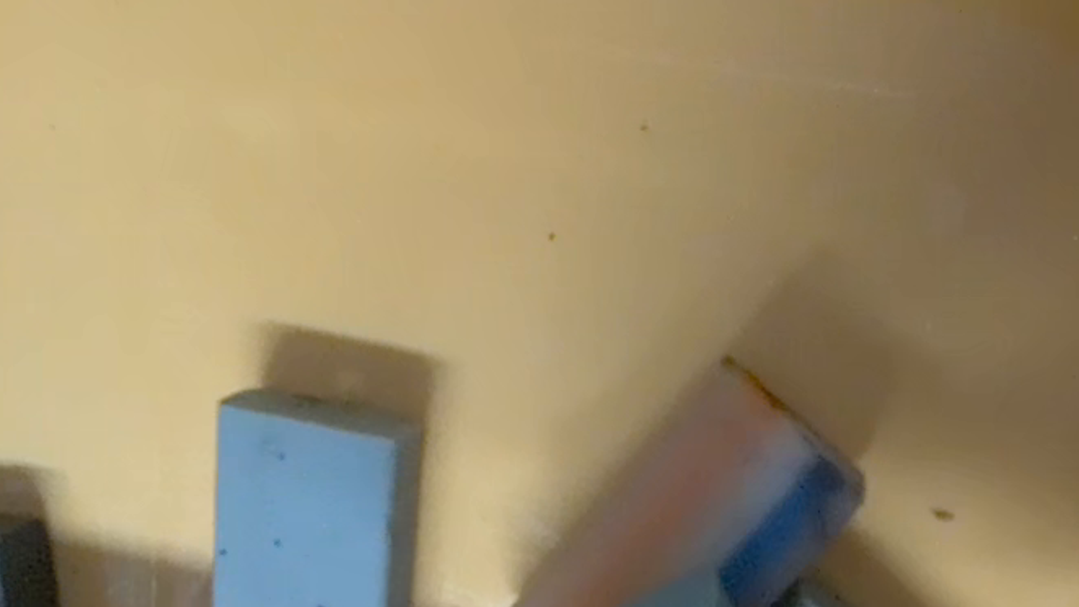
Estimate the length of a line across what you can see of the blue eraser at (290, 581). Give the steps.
Actual size: about 2.5 cm
Edge pixels: (213, 577), (410, 588)
Size in pixels = sqrt((410 - 213)^2 + (588 - 577)^2) = 197 px
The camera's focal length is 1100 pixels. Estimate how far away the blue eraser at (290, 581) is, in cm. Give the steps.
Depth = focal length * actual size / size in pixels = 1100 * 2.5 / 197 = 14.0 cm
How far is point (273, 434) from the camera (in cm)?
13.5
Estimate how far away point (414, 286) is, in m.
0.141
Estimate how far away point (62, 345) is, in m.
0.154
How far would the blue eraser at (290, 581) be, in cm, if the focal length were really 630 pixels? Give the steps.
Depth = focal length * actual size / size in pixels = 630 * 2.5 / 197 = 8.0 cm
